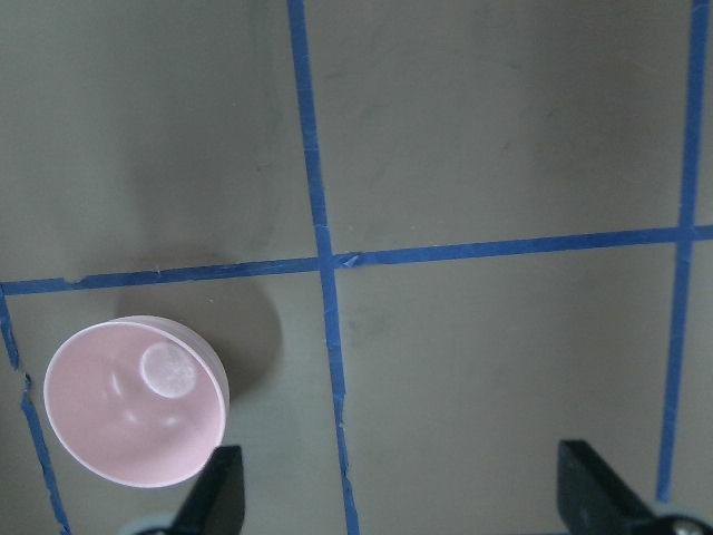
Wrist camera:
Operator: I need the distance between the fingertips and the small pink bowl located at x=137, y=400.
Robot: About 29.9 cm.
